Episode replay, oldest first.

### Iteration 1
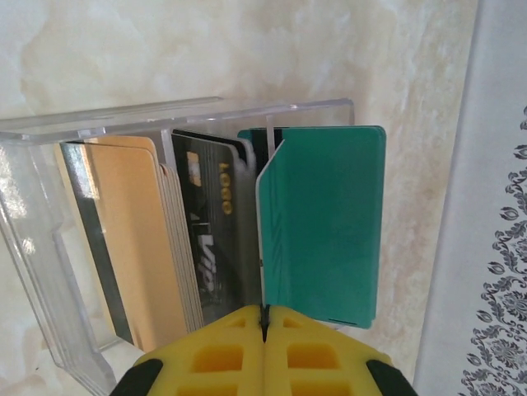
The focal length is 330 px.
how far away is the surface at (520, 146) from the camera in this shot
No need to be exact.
~29 cm

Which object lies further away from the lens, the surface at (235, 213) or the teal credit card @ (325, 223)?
the teal credit card @ (325, 223)

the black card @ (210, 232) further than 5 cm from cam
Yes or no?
yes

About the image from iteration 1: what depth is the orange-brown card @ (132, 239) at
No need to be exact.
~10 cm


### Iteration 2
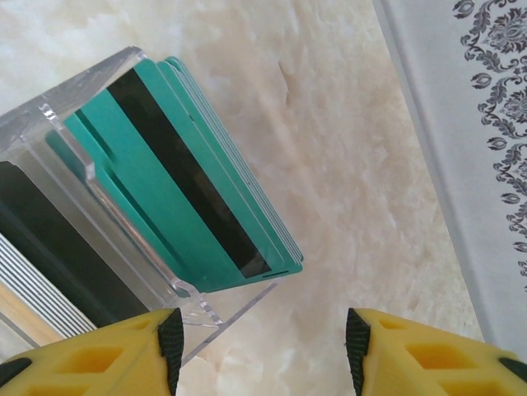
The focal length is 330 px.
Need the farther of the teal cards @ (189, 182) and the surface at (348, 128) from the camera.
the surface at (348, 128)

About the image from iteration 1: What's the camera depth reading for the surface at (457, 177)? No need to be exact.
~33 cm

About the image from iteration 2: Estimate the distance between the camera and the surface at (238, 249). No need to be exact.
~12 cm

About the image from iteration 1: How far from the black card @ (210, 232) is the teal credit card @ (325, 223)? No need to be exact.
~4 cm

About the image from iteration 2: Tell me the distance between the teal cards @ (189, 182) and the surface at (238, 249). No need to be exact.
~3 cm

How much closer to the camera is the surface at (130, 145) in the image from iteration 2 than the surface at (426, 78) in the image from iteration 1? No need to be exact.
14 cm

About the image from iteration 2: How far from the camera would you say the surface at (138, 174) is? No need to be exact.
~11 cm

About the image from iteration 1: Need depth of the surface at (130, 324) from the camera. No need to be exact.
~13 cm

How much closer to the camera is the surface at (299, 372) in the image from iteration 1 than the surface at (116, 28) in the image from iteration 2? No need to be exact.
10 cm

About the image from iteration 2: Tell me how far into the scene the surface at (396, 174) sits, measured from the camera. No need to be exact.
~28 cm

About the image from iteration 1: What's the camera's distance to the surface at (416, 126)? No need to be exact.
~25 cm

